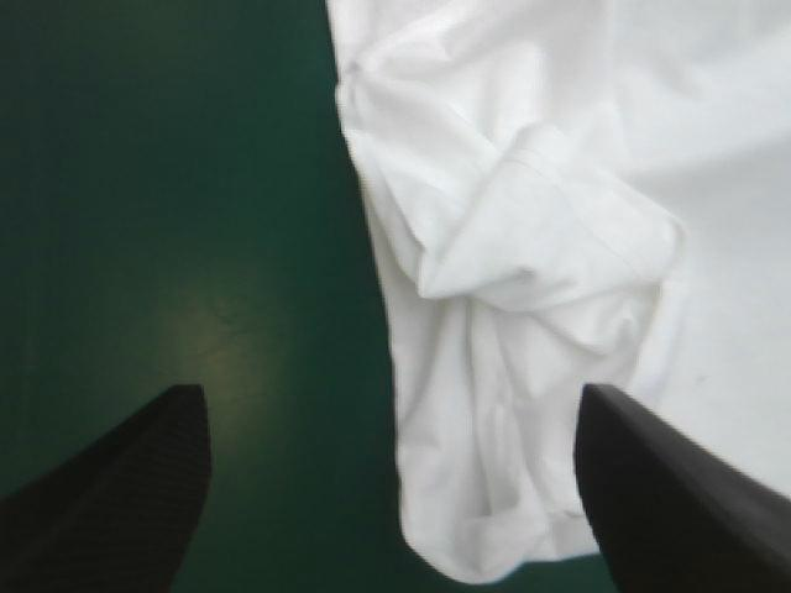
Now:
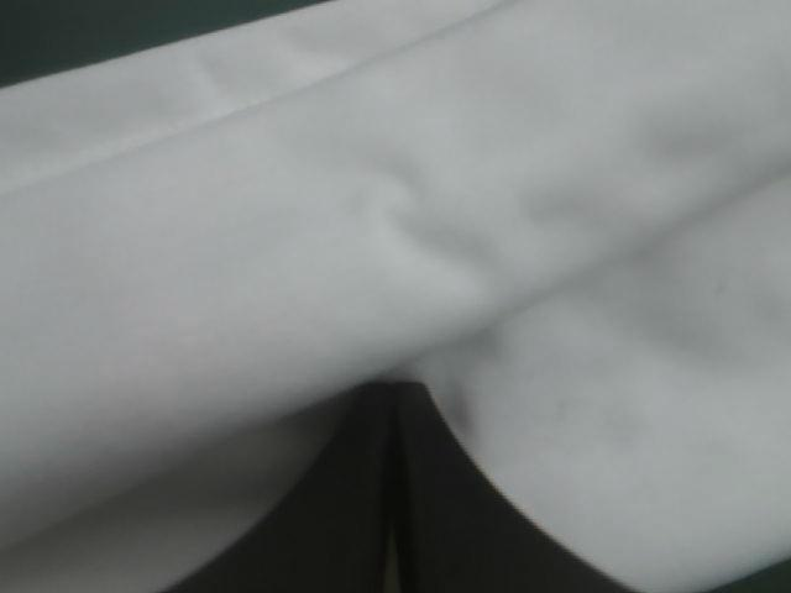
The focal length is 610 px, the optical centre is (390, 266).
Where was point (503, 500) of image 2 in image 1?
on the gripper
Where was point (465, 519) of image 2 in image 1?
on the gripper
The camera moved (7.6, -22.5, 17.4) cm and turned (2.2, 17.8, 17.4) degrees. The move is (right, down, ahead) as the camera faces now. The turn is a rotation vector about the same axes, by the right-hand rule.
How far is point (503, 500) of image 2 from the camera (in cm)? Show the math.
Same point in image 1: it moves with the camera, so can't triangulate
Estimated depth ≈ 7.8 cm
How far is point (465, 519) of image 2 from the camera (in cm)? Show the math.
Same point in image 1: it moves with the camera, so can't triangulate
Estimated depth ≈ 7.3 cm
